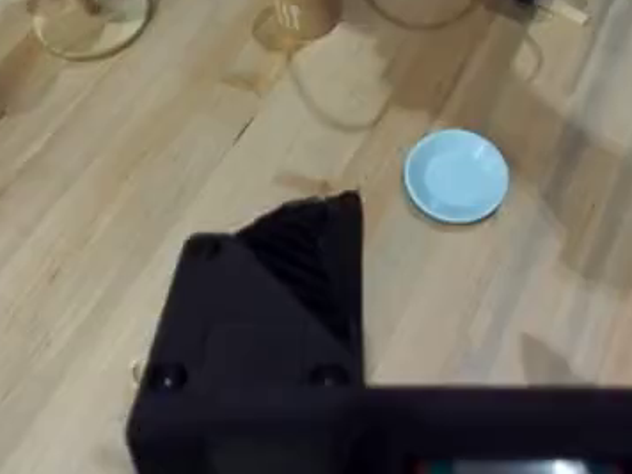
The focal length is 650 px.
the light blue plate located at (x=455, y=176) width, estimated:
7.9 cm
